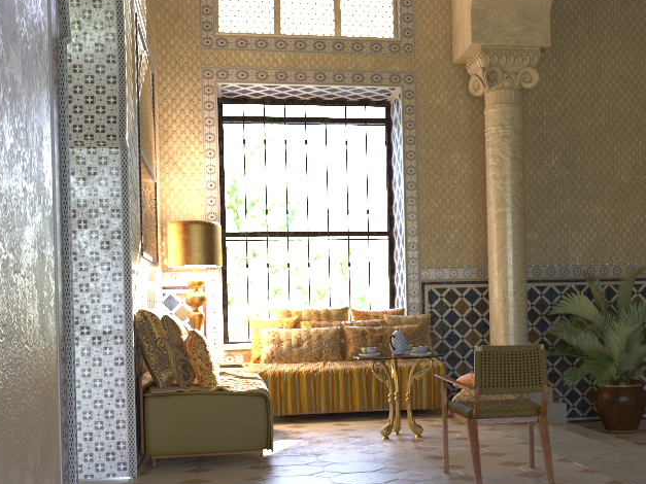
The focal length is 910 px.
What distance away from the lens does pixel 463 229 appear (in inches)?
562

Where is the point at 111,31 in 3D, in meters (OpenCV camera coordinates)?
(-1.95, -1.95, 8.88)

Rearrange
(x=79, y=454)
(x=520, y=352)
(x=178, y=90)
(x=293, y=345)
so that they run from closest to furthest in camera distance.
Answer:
(x=520, y=352), (x=79, y=454), (x=293, y=345), (x=178, y=90)

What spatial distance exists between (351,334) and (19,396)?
9389 mm

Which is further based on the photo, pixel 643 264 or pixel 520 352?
pixel 643 264

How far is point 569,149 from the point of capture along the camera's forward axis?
47.8 ft

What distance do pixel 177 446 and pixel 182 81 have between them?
6.64 metres

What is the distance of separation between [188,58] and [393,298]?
4.91 meters

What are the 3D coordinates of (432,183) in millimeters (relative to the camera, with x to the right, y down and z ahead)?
(1711, -907, 14283)

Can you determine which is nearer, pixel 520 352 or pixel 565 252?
pixel 520 352

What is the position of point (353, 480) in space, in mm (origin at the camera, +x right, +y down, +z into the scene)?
(274, 2140, 8060)

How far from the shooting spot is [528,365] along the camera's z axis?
765 centimetres

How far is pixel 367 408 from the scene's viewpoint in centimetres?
1252

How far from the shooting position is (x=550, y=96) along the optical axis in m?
14.6

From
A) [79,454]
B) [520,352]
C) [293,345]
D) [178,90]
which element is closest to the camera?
[520,352]

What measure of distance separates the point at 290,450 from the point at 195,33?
693 cm

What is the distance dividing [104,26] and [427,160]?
6.57 m

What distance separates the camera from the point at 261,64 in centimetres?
1412

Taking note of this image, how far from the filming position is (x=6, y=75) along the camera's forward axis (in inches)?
160

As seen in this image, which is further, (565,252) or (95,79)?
(565,252)

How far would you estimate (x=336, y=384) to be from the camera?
41.1 ft

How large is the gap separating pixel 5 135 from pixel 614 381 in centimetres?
1091

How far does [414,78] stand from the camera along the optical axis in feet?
47.2
